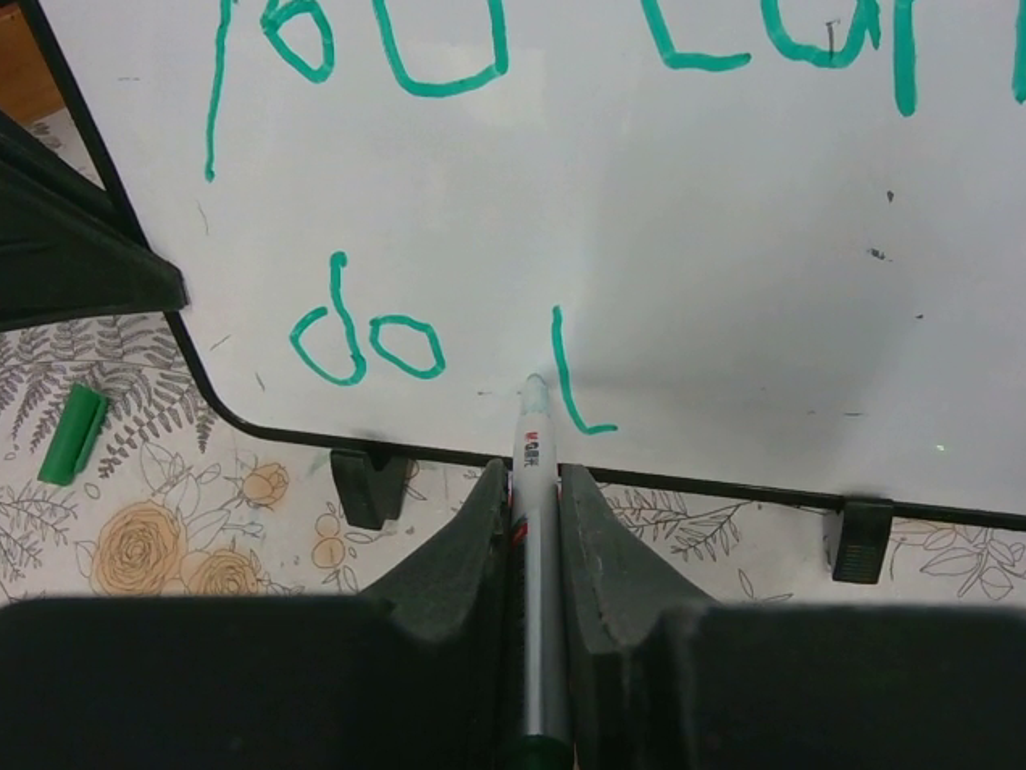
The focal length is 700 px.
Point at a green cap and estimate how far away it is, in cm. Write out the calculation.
Location: (71, 433)
Edge pixels: (57, 485), (93, 388)
Span in pixels = √((93 - 57)² + (485 - 388)²) = 103 px
Physical span ≈ 4.1 cm
Depth = focal length × physical span / span in pixels = 700 × 4.1 / 103 = 27.9 cm
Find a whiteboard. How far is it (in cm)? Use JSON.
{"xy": [755, 291], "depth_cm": 17.1}
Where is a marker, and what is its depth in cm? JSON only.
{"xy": [536, 425], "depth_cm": 17.2}
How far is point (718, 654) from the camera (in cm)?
3.3
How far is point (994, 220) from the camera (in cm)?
14.7
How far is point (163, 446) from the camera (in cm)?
28.1
